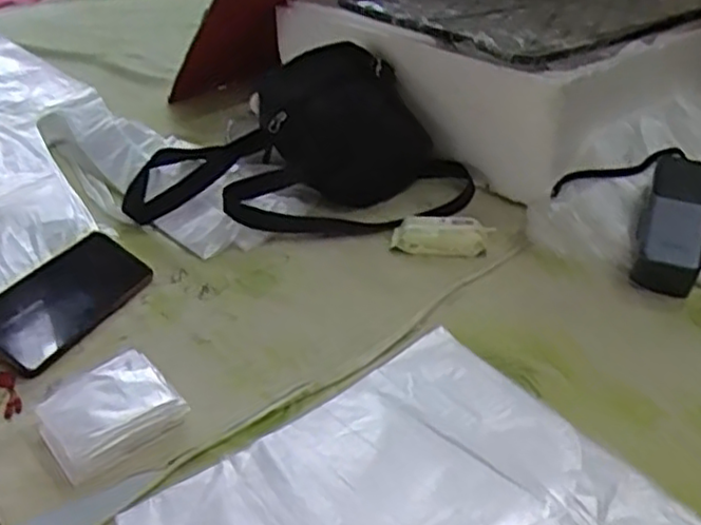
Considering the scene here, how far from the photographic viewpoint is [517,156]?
0.78m

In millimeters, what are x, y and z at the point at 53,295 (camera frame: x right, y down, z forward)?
(-277, 31, 675)

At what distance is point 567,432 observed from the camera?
542 mm

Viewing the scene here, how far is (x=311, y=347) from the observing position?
626mm

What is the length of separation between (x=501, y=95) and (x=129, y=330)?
17.85 inches

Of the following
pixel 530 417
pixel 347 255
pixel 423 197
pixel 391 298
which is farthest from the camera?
pixel 423 197

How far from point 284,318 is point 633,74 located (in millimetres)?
452

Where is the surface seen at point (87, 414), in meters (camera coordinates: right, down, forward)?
(-0.191, 0.111, 0.526)

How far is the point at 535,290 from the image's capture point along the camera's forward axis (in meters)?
0.68

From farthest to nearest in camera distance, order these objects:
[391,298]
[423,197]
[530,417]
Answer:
[423,197], [391,298], [530,417]

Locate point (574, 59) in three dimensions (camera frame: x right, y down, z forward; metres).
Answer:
(0.223, -0.202, 0.738)

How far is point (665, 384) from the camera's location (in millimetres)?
587

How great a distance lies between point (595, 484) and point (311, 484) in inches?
7.57

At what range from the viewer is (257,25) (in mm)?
1019

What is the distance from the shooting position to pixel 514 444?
530mm

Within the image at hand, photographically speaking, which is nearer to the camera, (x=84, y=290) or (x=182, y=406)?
(x=182, y=406)

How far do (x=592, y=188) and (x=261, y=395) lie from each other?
1.315ft

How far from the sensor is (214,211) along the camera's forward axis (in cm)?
78.1

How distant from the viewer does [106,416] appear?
1.722 ft

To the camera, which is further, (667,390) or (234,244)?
(234,244)

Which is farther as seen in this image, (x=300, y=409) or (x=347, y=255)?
(x=347, y=255)

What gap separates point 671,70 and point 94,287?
66.2 cm

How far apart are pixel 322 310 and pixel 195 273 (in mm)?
146
